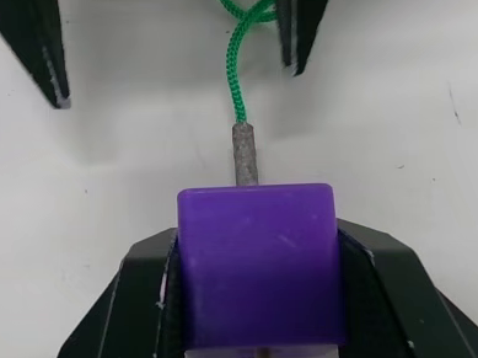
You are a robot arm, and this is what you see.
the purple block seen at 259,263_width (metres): 0.03
